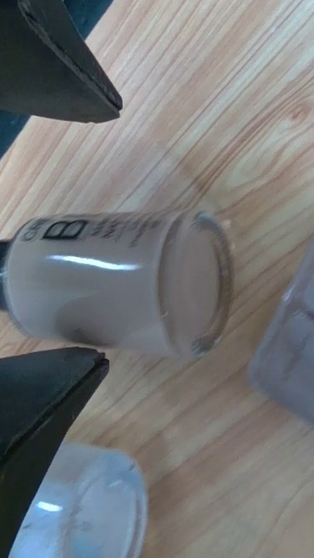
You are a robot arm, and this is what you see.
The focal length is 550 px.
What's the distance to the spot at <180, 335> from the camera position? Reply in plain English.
About 0.131m from the camera.
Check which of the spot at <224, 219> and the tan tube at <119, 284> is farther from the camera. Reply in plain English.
The spot at <224, 219>, it's more distant.
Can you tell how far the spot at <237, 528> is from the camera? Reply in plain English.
Roughly 0.153m.
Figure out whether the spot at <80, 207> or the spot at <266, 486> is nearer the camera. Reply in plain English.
The spot at <266, 486>, by the look of it.
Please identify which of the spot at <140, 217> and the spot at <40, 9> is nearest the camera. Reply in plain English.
It's the spot at <40, 9>.
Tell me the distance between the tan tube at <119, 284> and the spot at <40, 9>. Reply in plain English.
It comes to 0.063m.
